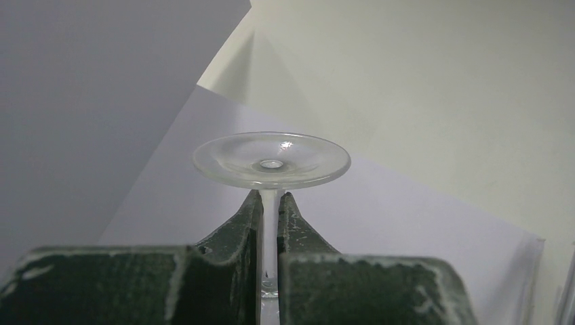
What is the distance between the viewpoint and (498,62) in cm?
90.6

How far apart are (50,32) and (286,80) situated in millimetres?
613

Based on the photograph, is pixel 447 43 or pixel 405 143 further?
pixel 447 43

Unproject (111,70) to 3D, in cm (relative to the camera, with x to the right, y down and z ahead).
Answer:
(-38.4, -20.5, 63.5)

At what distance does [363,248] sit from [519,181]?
470mm

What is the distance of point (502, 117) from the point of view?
33.21 inches

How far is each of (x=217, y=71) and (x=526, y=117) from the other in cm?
96.3

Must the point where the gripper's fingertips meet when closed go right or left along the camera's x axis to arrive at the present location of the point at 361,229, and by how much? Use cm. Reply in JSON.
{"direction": "right", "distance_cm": 19.0}

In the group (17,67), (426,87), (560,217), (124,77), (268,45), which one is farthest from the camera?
(268,45)

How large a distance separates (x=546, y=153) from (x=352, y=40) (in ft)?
2.14

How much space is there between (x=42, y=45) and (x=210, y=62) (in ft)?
1.62

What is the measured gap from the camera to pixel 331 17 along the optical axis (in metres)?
1.02

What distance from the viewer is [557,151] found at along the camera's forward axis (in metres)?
0.80

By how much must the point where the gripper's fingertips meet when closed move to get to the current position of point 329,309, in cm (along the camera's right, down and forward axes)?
(1.0, -0.3, -11.9)

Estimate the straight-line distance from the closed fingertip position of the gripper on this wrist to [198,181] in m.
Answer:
0.71

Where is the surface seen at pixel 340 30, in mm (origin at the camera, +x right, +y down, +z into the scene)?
(183, -460, 1002)

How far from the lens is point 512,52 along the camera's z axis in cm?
91.3

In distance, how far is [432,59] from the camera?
3.050 ft

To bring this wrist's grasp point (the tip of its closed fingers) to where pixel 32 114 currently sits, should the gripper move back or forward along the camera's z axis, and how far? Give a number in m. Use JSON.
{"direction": "forward", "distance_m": 0.381}

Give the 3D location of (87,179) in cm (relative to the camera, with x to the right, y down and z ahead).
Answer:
(-47.4, 3.7, 69.1)

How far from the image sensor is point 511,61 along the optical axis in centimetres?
90.3

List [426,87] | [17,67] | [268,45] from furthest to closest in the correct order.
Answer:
[268,45] > [426,87] > [17,67]

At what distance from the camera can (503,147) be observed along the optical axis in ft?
2.66

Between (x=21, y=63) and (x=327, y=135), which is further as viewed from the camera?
(x=327, y=135)

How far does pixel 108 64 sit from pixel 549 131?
1.15 meters

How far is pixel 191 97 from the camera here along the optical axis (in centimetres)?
92.4
